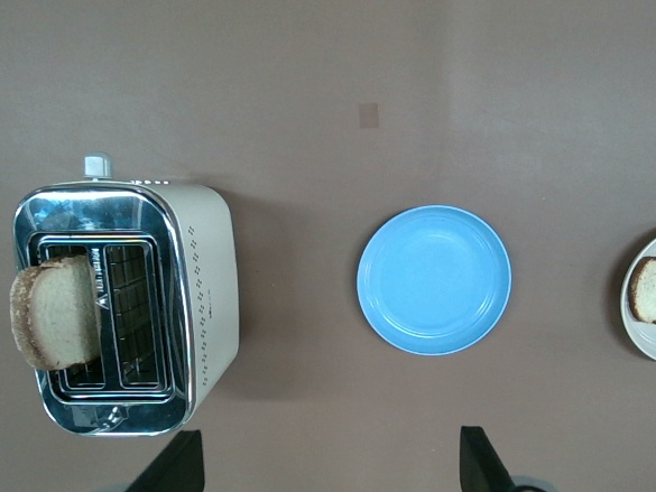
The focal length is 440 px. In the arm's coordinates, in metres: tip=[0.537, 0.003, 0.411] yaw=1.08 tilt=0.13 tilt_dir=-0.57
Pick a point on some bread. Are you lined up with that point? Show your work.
Bread: at (53, 318)
Spot straight below the gripper: (357, 253)
Gap right in the picture ≈ -0.263 m
Gap up in the picture ≈ -0.017 m
Picture right, in the arm's axes = (cos(yaw), sin(yaw)) = (cos(1.08), sin(1.08)) = (0.471, 0.882)
Picture up, in the arm's axes = (-sin(yaw), cos(yaw)) = (-0.882, 0.471)
Move = gap right · picture right + gap up · picture up = -0.263 · (0.471, 0.882) + (-0.017) · (-0.882, 0.471) = (-0.109, -0.240) m
Target = tip + move = (0.537, 0.003) + (-0.109, -0.240) = (0.428, -0.237) m
Distance to move = √((-0.109)² + (-0.240)²) = 0.264 m
Lined up (within 0.02 m)? 0.264 ≥ 0.02, so no
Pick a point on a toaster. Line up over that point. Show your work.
Toaster: at (155, 240)
Spot straight below the gripper: (357, 253)
Gap right in the picture ≈ -0.177 m
Gap up in the picture ≈ 0.046 m
Picture right, in the arm's axes = (cos(yaw), sin(yaw)) = (cos(1.08), sin(1.08)) = (0.471, 0.882)
Picture up, in the arm's axes = (-sin(yaw), cos(yaw)) = (-0.882, 0.471)
Move = gap right · picture right + gap up · picture up = -0.177 · (0.471, 0.882) + 0.046 · (-0.882, 0.471) = (-0.124, -0.134) m
Target = tip + move = (0.537, 0.003) + (-0.124, -0.134) = (0.413, -0.131) m
Distance to move = √((-0.124)² + (-0.134)²) = 0.183 m
Lined up before moving (within 0.02 m)? 0.183 ≥ 0.02, so no
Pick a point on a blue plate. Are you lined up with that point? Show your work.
Blue plate: at (434, 268)
Spot straight below the gripper: (357, 253)
Gap right in the picture ≈ 0.101 m
Gap up in the picture ≈ -0.021 m
Picture right, in the arm's axes = (cos(yaw), sin(yaw)) = (cos(1.08), sin(1.08)) = (0.471, 0.882)
Picture up, in the arm's axes = (-sin(yaw), cos(yaw)) = (-0.882, 0.471)
Move = gap right · picture right + gap up · picture up = 0.101 · (0.471, 0.882) + (-0.021) · (-0.882, 0.471) = (0.066, 0.079) m
Target = tip + move = (0.537, 0.003) + (0.066, 0.079) = (0.603, 0.082) m
Distance to move = √(0.066² + 0.079²) = 0.103 m
Lined up (within 0.02 m)? 0.103 ≥ 0.02, so no
